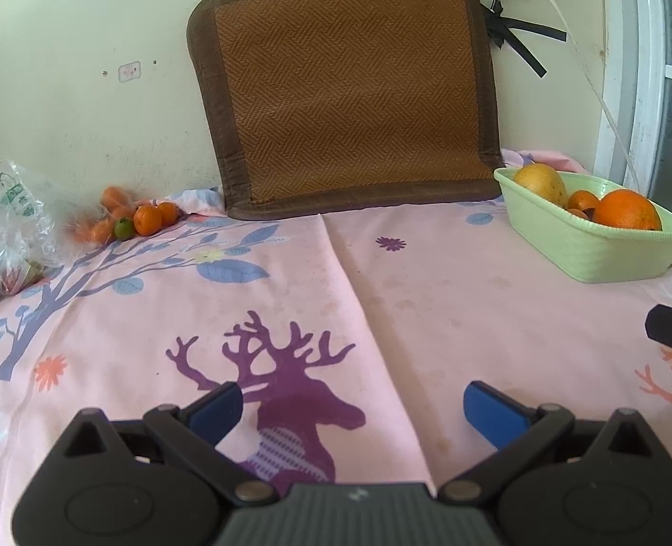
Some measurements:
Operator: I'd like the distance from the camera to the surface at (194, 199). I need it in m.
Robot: 0.431 metres
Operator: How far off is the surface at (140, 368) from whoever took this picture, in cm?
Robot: 18.4 centimetres
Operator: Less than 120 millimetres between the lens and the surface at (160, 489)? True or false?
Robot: True
